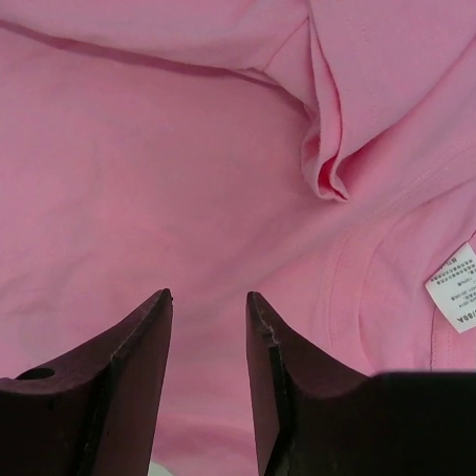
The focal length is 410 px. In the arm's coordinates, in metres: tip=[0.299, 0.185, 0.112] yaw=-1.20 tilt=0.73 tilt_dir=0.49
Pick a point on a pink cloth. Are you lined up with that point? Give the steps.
Pink cloth: pixel (73, 176)
Going straight down, the gripper lands at: (231, 259)
Error right in the picture ≈ -0.093 m
Error up in the picture ≈ 0.048 m
Picture right, in the arm's axes = (cos(yaw), sin(yaw)) = (cos(-1.20), sin(-1.20)) = (0.362, -0.932)
Picture up, in the arm's axes = (-sin(yaw), cos(yaw)) = (0.932, 0.362)
Move = error right × picture right + error up × picture up = -0.093 × (0.362, -0.932) + 0.048 × (0.932, 0.362) = (0.011, 0.104) m
Target = tip + move = (0.299, 0.185) + (0.011, 0.104) = (0.310, 0.289) m
Distance to move = √(0.011² + 0.104²) = 0.105 m
Lined up (within 0.02 m)? 0.105 ≥ 0.02, so no
